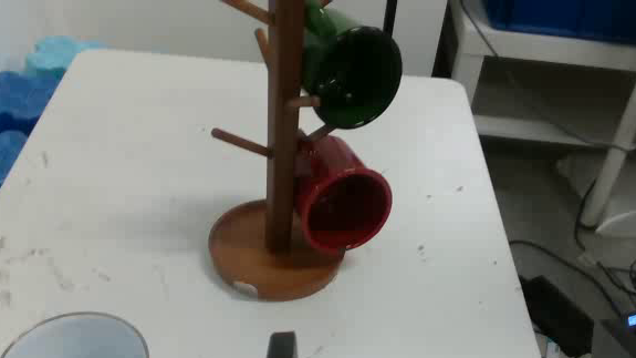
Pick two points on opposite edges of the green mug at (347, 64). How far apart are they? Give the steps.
Physical size ≈ 9.1 cm
Endpoints: (304, 63), (402, 67)
Size in pixels = √((402 - 304)² + (67 - 63)²) = 98 px
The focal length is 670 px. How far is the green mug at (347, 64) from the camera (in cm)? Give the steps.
Distance = focal length × physical size / size in pixels = 670 × 9.1 / 98 = 62.2 cm
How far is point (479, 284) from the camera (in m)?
0.732
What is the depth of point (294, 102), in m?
0.570
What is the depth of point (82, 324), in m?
0.532
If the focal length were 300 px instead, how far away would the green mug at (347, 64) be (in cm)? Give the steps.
Distance = focal length × physical size / size in pixels = 300 × 9.1 / 98 = 27.9 cm
